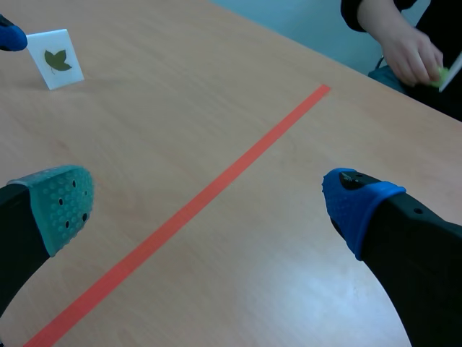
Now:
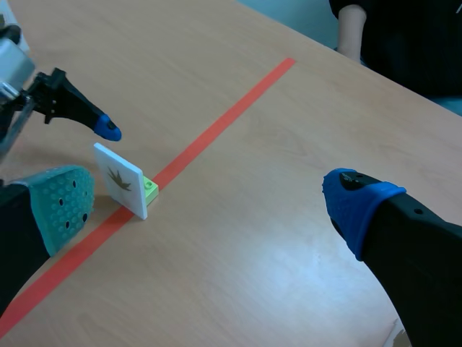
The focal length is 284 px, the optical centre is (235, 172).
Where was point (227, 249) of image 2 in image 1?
[260, 275]
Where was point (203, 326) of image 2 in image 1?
out of view
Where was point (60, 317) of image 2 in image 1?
[101, 331]
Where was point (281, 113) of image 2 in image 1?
[316, 139]
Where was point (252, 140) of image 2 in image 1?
[287, 166]
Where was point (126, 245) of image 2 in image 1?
[164, 265]
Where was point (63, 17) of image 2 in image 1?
[114, 48]
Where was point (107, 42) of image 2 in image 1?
[153, 70]
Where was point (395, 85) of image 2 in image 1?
[435, 112]
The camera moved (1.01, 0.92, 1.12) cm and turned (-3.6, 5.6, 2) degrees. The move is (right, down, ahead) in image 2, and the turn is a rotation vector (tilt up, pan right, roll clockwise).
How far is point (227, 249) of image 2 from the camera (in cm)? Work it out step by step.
Match in image 1: (260, 275)
Lens distortion: small
Without the rotation = (260, 275) rotated by (3.6, -5.6, -2) degrees = (235, 254)
Shift in x = 235 − 227 = 8 px, too small to triangulate
Estimated depth ≈ 33.4 cm
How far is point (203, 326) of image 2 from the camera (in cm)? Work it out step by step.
Match in image 1: out of view, so can't triangulate
Estimated depth ≈ 28.8 cm
